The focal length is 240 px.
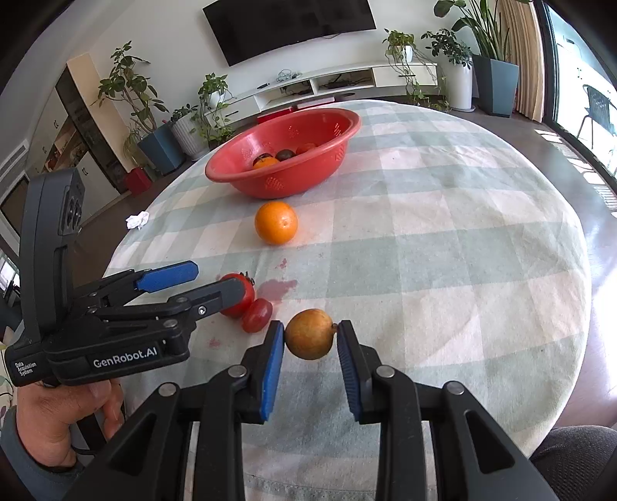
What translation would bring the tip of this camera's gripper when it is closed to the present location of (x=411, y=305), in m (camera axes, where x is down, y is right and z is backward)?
(-0.012, 0.066, -0.015)

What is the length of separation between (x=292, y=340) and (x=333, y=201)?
0.519 feet

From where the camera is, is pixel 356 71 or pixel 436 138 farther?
pixel 356 71

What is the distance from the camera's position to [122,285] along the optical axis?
0.467 feet

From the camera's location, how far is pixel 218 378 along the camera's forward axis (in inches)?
2.90

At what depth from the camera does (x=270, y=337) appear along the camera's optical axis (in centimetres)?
10.3

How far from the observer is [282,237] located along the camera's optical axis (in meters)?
0.197

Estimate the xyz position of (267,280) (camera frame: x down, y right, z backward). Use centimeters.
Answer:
(1.0, -3.4, -19.3)

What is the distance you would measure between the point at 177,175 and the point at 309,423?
8.304ft

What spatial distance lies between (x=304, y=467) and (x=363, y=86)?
2.112 metres

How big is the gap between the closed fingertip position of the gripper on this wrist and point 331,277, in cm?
5.8

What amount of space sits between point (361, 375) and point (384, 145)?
302 millimetres

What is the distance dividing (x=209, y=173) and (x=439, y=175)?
254 mm

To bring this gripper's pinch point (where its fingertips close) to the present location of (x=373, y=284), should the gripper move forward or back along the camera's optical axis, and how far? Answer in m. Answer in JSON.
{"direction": "forward", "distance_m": 0.034}

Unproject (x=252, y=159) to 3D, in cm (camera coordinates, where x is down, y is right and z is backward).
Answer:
(-16.1, -8.4, -31.7)

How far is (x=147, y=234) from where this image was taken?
32.2cm

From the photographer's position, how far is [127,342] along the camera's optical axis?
0.264 ft

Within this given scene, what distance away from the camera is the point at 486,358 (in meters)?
0.105

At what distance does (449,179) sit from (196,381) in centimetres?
30.1

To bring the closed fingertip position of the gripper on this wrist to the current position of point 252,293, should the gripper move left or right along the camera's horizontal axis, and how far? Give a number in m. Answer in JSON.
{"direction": "left", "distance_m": 0.043}

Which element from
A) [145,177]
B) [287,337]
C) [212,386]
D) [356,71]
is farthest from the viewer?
[145,177]

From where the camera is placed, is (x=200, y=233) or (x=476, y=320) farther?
(x=200, y=233)

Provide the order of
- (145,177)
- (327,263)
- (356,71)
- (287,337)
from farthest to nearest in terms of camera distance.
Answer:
(145,177), (356,71), (327,263), (287,337)

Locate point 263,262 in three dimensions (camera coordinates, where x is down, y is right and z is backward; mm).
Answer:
(-5, -41, -208)

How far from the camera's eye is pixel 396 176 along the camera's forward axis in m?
0.231

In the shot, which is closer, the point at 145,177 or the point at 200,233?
the point at 200,233

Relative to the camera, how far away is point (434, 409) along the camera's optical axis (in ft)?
0.202
